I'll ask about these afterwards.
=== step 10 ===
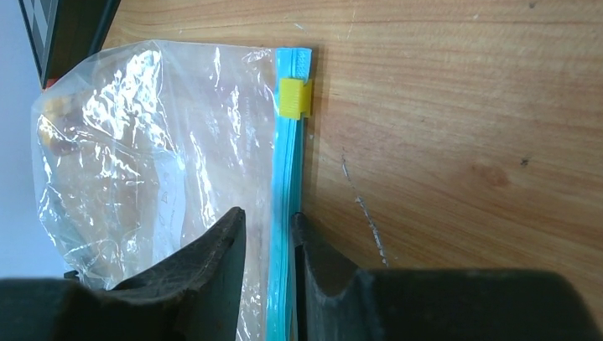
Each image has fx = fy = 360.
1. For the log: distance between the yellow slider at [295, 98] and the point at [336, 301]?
10.0 centimetres
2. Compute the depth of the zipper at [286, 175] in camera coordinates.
14.4 centimetres
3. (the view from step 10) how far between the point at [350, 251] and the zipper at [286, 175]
3.8 centimetres
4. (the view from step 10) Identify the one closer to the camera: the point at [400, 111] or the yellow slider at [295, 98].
the point at [400, 111]
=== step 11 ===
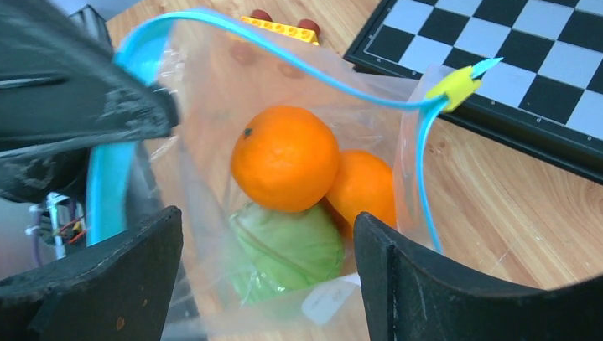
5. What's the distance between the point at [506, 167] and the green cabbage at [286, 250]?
20.7 centimetres
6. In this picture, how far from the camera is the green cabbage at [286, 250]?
27.3 centimetres
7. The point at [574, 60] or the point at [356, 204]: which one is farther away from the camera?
the point at [574, 60]
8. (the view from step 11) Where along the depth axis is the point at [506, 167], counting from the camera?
32.3 centimetres
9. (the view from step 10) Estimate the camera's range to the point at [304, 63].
12.9 centimetres
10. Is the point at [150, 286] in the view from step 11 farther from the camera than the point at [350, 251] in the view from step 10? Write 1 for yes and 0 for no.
0
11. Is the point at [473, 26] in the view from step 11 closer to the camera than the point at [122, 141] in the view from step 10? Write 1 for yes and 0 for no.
0
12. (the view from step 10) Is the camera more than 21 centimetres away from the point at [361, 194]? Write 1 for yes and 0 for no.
0
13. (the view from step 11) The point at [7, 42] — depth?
10.1 centimetres
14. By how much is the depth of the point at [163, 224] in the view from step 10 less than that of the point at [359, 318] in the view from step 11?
5.8 centimetres
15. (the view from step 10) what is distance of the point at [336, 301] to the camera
4.1 centimetres
